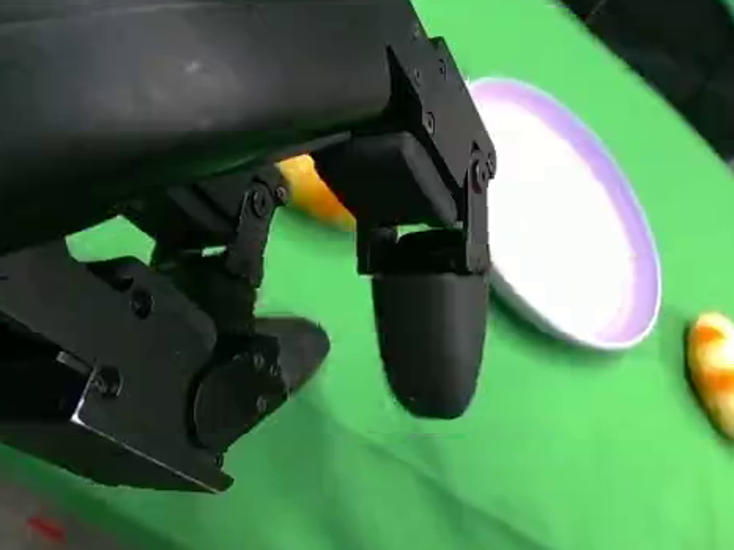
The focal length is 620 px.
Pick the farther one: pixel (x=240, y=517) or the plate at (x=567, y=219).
the plate at (x=567, y=219)
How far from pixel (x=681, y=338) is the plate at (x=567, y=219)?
about 132 millimetres
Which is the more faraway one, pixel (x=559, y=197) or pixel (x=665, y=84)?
pixel (x=665, y=84)
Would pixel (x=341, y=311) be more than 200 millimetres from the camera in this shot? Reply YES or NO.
YES
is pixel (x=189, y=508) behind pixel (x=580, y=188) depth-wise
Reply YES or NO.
NO
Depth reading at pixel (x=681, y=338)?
about 457 millimetres
